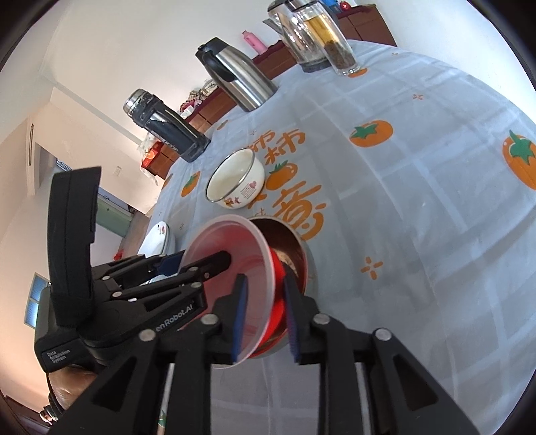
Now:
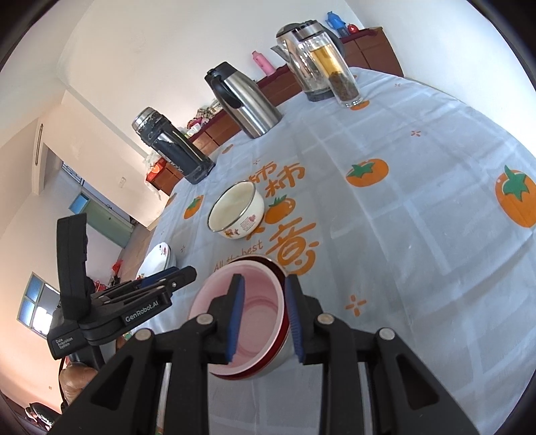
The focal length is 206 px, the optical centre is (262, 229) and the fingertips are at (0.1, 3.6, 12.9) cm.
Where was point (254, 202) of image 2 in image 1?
[253, 168]
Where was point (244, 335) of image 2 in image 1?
[250, 309]
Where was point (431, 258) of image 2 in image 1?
[447, 216]
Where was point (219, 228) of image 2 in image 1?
[218, 197]
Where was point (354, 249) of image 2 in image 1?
[364, 209]
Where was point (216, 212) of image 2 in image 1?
[214, 182]
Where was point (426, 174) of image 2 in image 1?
[432, 134]
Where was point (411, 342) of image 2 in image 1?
[434, 306]
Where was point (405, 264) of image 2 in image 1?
[420, 222]
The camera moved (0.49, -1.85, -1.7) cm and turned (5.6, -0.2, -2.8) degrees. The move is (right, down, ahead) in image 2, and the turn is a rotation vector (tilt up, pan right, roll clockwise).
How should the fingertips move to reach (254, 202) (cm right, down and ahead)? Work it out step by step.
Same point in image 1: (253, 168)
Lens distortion: too large to triangulate
Depth by eye ≈ 30.6 cm
Right of the camera = (x - centre x) * depth / focal length = (254 - 262) * 30.6 / 206 = -1.2 cm
Down from the camera = (y - centre y) * depth / focal length = (202 - 229) * 30.6 / 206 = -4.0 cm
Offset = (right, down, depth) - fingertips = (-1.2, -4.0, 30.6) - (0.1, 3.6, 12.9) = (-1.3, -7.6, 17.7) cm
Between the fingers? no
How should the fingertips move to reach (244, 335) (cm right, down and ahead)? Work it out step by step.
Same point in image 1: (250, 309)
Lens distortion: too large to triangulate
Depth by eye ≈ 19.4 cm
Right of the camera ≈ -1.9 cm
Down from the camera ≈ 11.1 cm
Offset = (right, down, depth) - fingertips = (-1.9, 11.1, 19.4) - (0.1, 3.6, 12.9) = (-2.0, 7.5, 6.5) cm
Between the fingers? no
